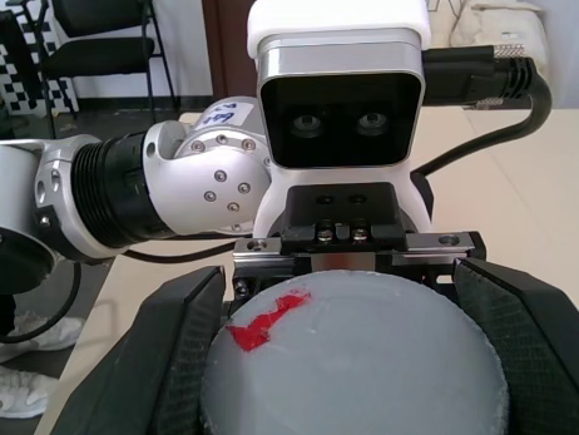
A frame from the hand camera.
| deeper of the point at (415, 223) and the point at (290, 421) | the point at (415, 223) |
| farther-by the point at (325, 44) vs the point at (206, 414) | 44 mm |
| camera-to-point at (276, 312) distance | 83 mm |
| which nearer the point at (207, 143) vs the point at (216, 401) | the point at (216, 401) |
